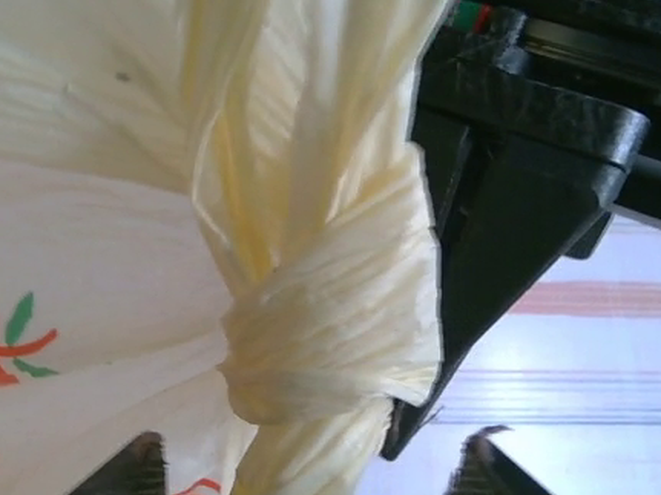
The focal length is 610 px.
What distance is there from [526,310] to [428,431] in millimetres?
185

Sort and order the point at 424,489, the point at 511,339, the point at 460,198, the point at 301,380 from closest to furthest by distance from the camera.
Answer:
1. the point at 301,380
2. the point at 460,198
3. the point at 424,489
4. the point at 511,339

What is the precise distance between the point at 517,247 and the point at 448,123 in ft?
0.087

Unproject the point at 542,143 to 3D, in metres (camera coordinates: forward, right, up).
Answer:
(0.107, 0.037, 0.018)

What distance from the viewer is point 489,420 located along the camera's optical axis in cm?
65.6

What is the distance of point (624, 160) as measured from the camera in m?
0.102

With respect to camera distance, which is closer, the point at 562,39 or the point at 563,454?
the point at 562,39

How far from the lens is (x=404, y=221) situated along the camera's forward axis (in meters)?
0.102

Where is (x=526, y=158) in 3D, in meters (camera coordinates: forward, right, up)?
(0.108, 0.035, 0.016)

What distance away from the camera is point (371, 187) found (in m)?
0.102

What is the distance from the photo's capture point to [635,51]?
0.104m

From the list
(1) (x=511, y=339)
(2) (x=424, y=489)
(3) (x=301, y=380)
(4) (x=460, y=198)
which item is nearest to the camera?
(3) (x=301, y=380)

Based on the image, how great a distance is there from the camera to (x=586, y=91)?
11.3 cm

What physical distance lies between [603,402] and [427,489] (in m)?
0.225

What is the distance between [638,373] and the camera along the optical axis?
2.273 feet

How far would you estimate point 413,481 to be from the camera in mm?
624

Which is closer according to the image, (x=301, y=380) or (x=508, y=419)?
(x=301, y=380)

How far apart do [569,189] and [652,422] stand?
2.230 feet

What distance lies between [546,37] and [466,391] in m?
0.600

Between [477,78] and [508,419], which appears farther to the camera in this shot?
[508,419]

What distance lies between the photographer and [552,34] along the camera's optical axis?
108 millimetres

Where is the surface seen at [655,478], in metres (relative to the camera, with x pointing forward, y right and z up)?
(0.650, 0.349, -0.249)
